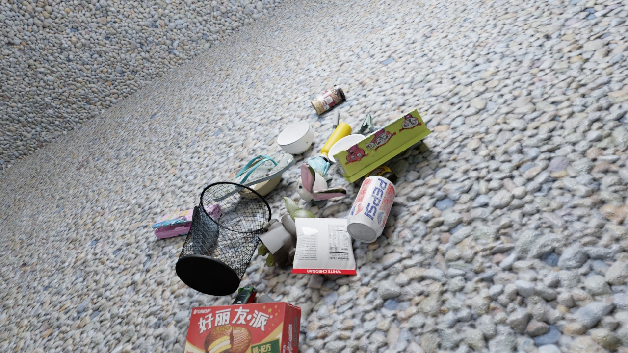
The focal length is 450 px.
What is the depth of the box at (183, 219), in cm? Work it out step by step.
Endpoints: (154, 230), (222, 212)
Real size ≈ 21.1 cm
Size in pixels = sqrt((222 - 154)^2 + (230 - 212)^2) = 70 px
Depth = focal length * real size / size in pixels = 450 * 21.1 / 70 = 135.6 cm
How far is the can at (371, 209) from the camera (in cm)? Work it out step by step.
Endpoints: (382, 177), (358, 240)
Real size ≈ 14.7 cm
Size in pixels = sqrt((382 - 358)^2 + (240 - 177)^2) = 67 px
Depth = focal length * real size / size in pixels = 450 * 14.7 / 67 = 98.7 cm
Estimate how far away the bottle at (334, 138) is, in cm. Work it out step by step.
Endpoints: (348, 124), (320, 154)
Real size ≈ 11.5 cm
Size in pixels = sqrt((348 - 320)^2 + (154 - 124)^2) = 41 px
Depth = focal length * real size / size in pixels = 450 * 11.5 / 41 = 126.2 cm
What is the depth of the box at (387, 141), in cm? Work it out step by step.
Endpoints: (340, 170), (424, 121)
Real size ≈ 23.3 cm
Size in pixels = sqrt((424 - 340)^2 + (170 - 121)^2) = 97 px
Depth = focal length * real size / size in pixels = 450 * 23.3 / 97 = 108.1 cm
